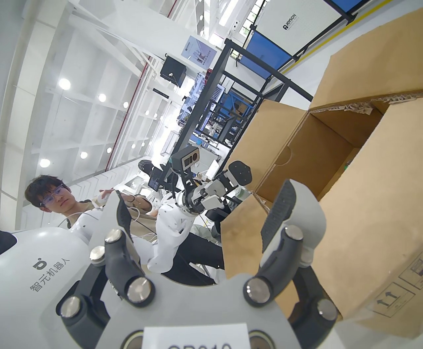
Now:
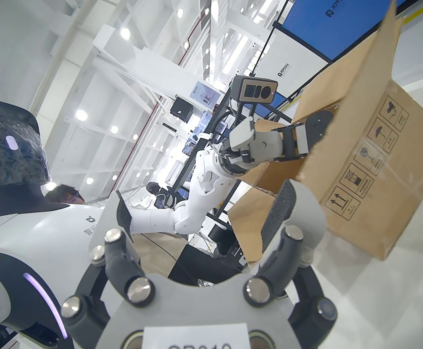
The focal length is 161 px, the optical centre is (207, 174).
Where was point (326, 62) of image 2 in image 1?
[339, 14]
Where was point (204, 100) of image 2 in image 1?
[198, 60]
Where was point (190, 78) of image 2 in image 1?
[182, 32]
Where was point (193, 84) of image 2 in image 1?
[185, 39]
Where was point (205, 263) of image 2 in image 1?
[201, 249]
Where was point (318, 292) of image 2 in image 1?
on the gripper
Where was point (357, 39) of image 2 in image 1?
out of view
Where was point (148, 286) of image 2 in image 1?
on the gripper
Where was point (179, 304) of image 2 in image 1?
on the gripper
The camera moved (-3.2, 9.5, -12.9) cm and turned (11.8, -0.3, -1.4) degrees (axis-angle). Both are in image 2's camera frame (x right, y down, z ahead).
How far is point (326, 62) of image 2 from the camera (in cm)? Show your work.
In image 1: (339, 14)
Lens distortion: too large to triangulate
Depth ≈ 235.0 cm
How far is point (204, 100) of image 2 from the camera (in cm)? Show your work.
In image 1: (198, 60)
Lens distortion: too large to triangulate
Depth ≈ 423.3 cm
